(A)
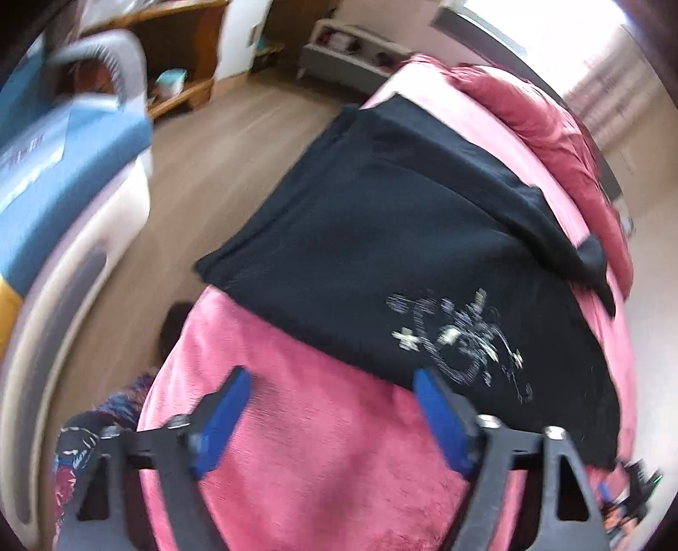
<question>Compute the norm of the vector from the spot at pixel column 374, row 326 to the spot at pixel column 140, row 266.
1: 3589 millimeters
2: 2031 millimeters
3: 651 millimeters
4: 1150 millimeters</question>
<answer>3</answer>
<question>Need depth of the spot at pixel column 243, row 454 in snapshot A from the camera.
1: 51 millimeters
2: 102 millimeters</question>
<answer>2</answer>
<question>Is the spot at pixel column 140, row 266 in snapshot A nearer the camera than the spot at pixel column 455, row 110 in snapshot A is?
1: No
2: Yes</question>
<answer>1</answer>
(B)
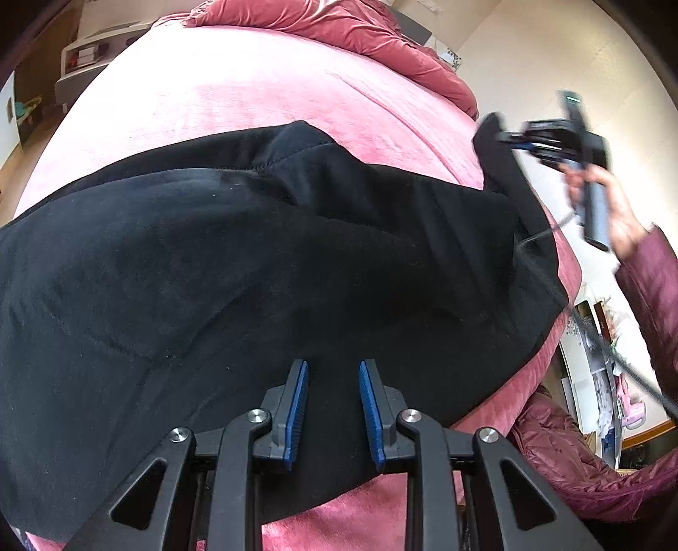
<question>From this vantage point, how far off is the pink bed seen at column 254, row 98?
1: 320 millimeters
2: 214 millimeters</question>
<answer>2</answer>
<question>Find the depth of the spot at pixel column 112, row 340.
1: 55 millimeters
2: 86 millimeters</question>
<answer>2</answer>
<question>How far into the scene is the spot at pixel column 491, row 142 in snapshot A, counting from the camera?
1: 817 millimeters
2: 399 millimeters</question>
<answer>2</answer>
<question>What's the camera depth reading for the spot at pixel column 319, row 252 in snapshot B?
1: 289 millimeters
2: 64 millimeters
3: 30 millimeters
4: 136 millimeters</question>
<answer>4</answer>
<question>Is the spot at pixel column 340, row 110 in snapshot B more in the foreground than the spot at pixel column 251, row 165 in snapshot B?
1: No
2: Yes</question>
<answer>1</answer>
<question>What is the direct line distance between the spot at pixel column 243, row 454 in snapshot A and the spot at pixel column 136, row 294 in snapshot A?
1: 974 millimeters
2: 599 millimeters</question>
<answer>2</answer>
